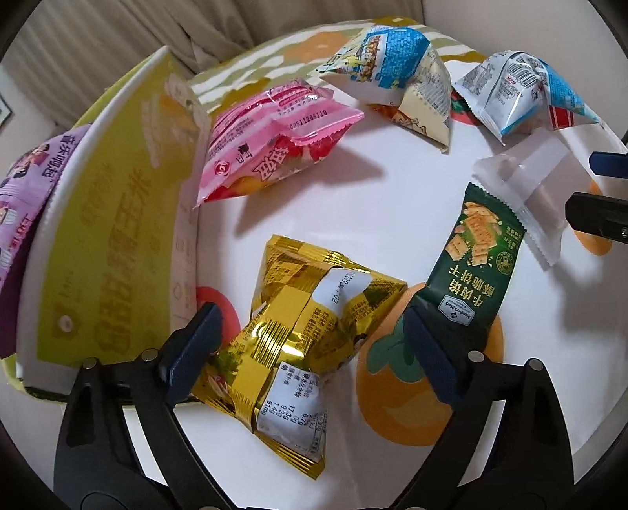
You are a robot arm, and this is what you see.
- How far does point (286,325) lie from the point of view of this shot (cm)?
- 8.5 cm
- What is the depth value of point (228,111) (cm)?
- 13.3 cm
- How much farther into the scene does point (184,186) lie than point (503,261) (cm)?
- 6.5 cm
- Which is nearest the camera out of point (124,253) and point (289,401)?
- point (289,401)
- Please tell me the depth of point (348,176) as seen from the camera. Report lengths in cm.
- 16.2 cm
